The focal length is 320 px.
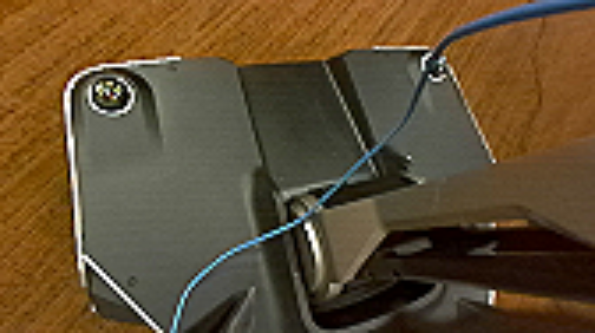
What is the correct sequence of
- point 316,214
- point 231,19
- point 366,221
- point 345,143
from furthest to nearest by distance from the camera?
1. point 231,19
2. point 345,143
3. point 316,214
4. point 366,221

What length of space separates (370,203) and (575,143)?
0.517ft

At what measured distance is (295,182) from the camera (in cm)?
46.8

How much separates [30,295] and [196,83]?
49.3 cm

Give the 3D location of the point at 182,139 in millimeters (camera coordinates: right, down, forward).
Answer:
(-150, -35, 419)

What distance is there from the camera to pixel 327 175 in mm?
491

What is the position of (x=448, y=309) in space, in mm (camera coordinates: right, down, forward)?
(212, 203, 453)

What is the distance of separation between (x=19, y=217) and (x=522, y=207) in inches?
29.49

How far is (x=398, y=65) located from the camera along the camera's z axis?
585 mm

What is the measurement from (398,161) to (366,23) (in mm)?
574

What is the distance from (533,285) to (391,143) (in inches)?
14.03

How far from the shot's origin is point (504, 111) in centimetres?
104.9

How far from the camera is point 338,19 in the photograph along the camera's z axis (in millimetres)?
891

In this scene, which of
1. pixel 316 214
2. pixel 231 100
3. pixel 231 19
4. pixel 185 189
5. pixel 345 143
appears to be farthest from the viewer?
pixel 231 19

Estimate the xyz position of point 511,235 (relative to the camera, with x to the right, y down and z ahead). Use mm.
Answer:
(160, 52, 239)

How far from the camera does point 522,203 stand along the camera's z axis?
15.9 centimetres

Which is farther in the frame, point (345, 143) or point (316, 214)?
point (345, 143)

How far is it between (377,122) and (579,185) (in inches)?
15.60

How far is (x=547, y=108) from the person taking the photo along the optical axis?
3.634 feet

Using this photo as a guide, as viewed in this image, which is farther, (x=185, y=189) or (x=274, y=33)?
(x=274, y=33)

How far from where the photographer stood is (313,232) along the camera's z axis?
1.112 ft

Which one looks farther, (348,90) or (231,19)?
(231,19)

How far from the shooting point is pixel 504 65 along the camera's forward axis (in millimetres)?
1085
